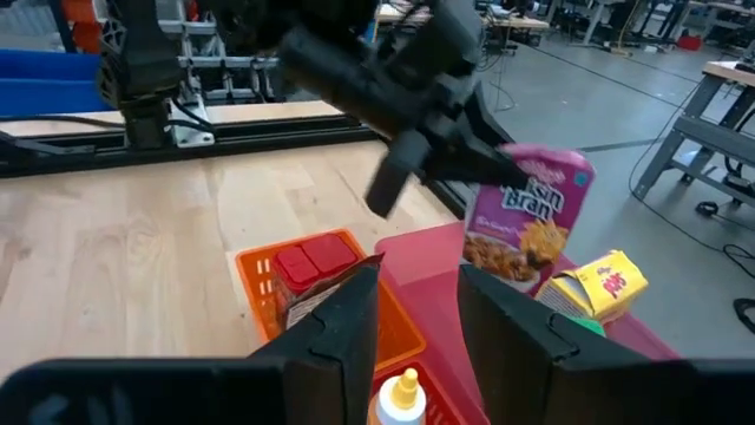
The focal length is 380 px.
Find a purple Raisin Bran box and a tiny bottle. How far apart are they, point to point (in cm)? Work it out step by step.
Purple Raisin Bran box: at (520, 220), depth ≈ 28.8 cm
Tiny bottle: at (399, 400), depth ≈ 20.8 cm
Offset across the image ≈ 13.7 cm
Depth offset = 28.8 − 20.8 = 8.0 cm
Straight-line distance = √(offset across the image² + depth offset²) = √(13.7² + 8.0²) = 15.9 cm
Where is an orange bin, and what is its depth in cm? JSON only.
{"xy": [399, 337], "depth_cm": 31.3}
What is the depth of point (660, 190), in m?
2.527
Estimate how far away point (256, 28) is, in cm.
27.5
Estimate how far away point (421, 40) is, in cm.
24.4
